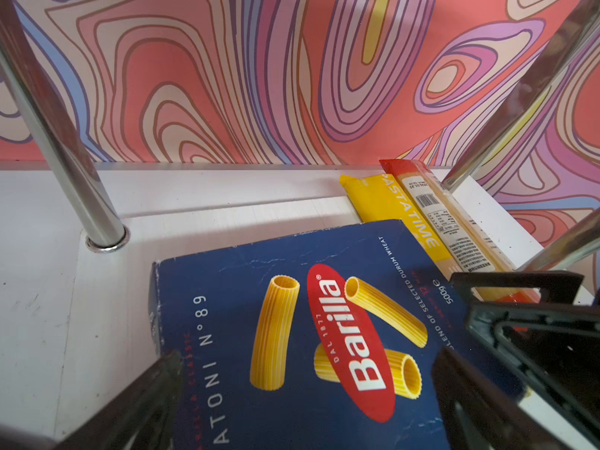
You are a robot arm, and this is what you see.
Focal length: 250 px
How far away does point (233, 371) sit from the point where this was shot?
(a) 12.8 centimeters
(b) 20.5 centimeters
a
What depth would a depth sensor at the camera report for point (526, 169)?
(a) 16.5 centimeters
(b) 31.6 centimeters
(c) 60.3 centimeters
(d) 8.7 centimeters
c
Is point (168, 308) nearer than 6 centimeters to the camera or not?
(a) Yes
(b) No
b
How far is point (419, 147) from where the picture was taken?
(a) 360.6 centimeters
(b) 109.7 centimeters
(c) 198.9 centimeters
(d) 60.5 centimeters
d
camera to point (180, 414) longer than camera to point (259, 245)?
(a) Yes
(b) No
b
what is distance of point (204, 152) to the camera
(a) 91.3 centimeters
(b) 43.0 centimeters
b
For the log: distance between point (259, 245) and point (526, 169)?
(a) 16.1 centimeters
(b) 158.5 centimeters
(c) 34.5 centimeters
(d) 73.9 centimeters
d
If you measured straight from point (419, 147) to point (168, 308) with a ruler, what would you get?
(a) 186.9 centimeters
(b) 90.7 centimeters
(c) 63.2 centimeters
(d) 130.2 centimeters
c
